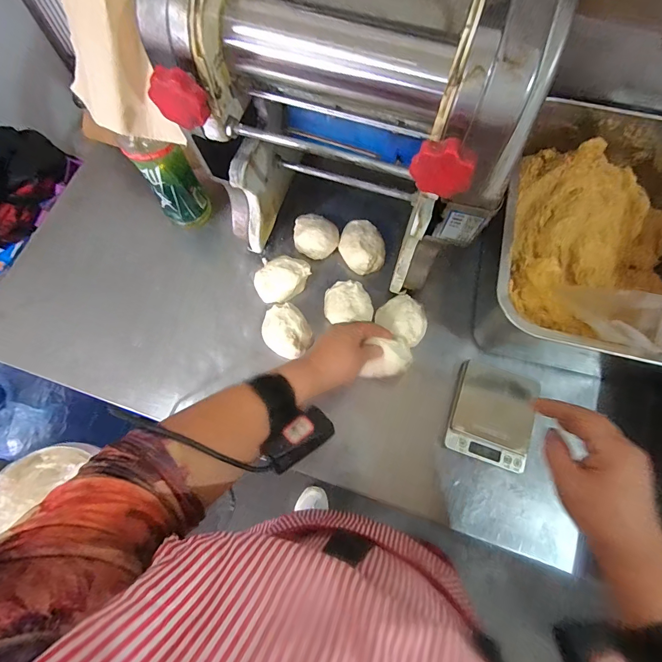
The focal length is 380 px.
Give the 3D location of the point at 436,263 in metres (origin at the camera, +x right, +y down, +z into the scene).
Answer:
(0.211, -0.135, 0.768)

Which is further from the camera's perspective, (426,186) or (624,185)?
(624,185)

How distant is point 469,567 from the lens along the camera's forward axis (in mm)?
1186

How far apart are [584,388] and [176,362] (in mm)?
574

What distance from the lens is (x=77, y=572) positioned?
0.208 meters

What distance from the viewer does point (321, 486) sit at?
1.232 meters

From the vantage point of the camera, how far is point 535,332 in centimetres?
43.0

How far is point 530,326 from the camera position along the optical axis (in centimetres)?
42.9

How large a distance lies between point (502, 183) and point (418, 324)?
0.797 ft

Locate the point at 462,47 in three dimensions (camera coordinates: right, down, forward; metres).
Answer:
(0.085, -0.183, 0.246)

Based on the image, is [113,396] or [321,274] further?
[321,274]

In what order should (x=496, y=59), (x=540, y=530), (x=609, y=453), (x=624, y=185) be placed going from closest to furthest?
(x=496, y=59)
(x=609, y=453)
(x=540, y=530)
(x=624, y=185)

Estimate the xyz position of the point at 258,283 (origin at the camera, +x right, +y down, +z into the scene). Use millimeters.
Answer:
(-107, -69, 561)

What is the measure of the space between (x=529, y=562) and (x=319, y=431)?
108.2 cm

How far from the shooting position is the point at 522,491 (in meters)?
0.493

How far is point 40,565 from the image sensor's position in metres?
0.203

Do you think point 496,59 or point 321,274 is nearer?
point 496,59

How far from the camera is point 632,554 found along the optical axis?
0.924 feet

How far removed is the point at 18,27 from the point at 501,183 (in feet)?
4.281

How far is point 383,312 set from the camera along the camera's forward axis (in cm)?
54.2

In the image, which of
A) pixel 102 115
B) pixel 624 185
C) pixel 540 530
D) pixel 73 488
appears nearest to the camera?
pixel 73 488

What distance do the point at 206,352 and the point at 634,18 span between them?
2.814 feet

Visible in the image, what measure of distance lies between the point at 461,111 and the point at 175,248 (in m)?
0.476
